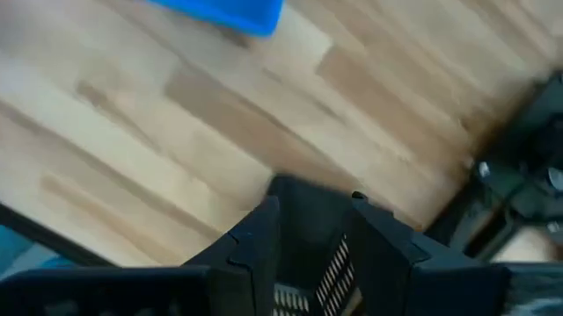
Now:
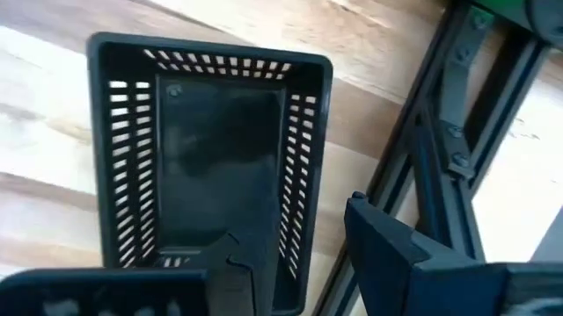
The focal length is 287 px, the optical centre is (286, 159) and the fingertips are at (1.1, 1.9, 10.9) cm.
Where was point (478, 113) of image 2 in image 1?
[474, 245]
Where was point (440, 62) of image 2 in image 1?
[456, 218]
